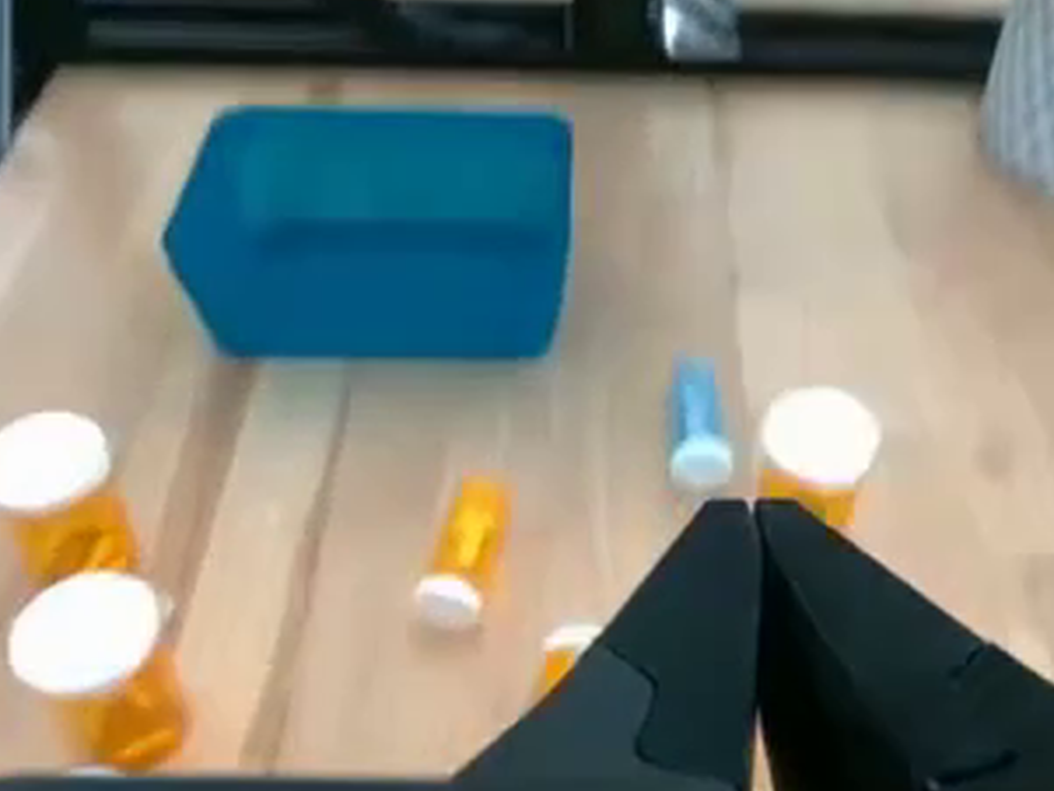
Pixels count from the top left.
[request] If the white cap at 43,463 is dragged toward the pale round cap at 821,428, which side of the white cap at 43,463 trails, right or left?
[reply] left
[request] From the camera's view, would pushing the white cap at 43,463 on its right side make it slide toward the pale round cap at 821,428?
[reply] no
